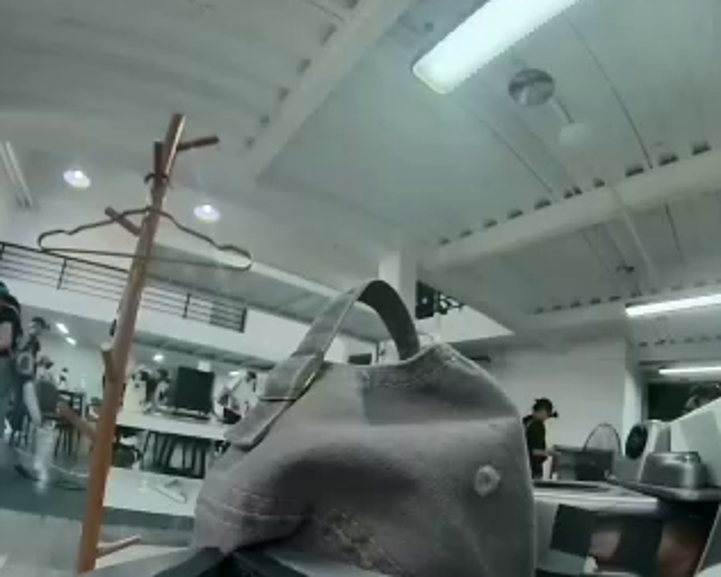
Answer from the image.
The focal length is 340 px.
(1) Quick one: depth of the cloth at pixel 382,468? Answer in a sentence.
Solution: Along the camera's viewing axis, the cloth at pixel 382,468 is 0.11 meters out.
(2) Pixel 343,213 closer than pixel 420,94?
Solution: no
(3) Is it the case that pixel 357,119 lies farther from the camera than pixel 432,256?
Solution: no
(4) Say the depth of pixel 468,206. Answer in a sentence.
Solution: Pixel 468,206 is at a depth of 2.87 meters.
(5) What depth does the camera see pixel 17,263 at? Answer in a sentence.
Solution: From the viewpoint of this photo, pixel 17,263 is 4.20 meters away.
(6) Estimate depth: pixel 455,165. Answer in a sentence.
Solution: Looking through the camera, pixel 455,165 is about 2.47 meters away.
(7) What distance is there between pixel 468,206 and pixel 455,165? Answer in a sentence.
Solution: Measured in 3D, the distance from pixel 468,206 to pixel 455,165 is 0.48 meters.
